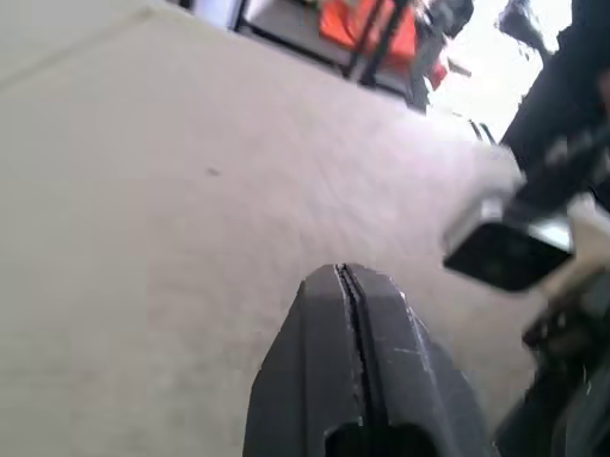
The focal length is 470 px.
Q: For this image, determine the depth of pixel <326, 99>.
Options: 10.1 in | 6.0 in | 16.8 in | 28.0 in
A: 16.8 in
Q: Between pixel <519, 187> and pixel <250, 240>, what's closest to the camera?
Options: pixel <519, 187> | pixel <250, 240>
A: pixel <519, 187>
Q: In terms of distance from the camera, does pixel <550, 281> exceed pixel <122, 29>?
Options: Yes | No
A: No
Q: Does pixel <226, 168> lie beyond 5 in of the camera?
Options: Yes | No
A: Yes
